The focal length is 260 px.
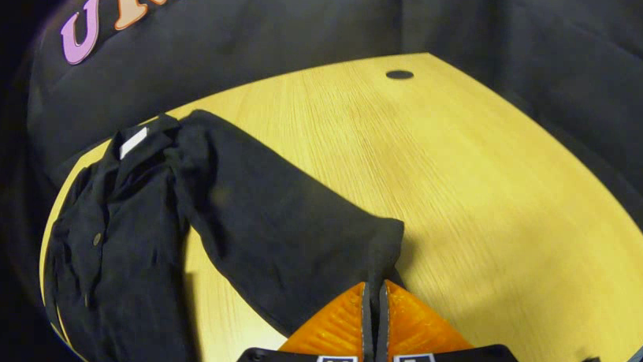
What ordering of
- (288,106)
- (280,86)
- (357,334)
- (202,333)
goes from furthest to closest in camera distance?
(280,86), (288,106), (202,333), (357,334)

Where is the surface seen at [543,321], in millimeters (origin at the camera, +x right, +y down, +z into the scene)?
(157, 116, 109)

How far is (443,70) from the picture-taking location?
0.447m

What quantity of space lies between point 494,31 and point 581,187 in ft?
2.033

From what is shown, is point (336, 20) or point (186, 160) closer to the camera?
point (186, 160)

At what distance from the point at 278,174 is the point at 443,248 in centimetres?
18.2

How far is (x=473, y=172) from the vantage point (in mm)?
233

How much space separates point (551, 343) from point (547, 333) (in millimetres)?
12

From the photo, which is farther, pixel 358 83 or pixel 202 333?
pixel 358 83

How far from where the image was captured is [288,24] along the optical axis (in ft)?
1.667

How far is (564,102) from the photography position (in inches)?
17.66

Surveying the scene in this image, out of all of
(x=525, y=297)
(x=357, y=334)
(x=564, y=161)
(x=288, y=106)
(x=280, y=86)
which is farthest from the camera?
(x=280, y=86)

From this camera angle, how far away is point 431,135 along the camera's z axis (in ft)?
0.948

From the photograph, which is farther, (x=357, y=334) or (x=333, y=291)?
(x=333, y=291)

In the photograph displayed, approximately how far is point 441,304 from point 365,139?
220 millimetres

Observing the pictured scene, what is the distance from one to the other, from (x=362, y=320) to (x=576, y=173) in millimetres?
315

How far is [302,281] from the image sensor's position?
0.595 feet

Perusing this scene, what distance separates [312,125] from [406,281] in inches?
10.21

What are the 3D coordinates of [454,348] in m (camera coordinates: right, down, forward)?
(0.044, 0.068, 0.065)

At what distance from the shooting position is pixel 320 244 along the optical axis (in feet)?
0.661

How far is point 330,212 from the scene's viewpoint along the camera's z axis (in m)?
0.223

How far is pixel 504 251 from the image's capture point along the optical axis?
6.40 inches

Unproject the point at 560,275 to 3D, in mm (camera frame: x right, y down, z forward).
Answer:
(191, 86, 129)
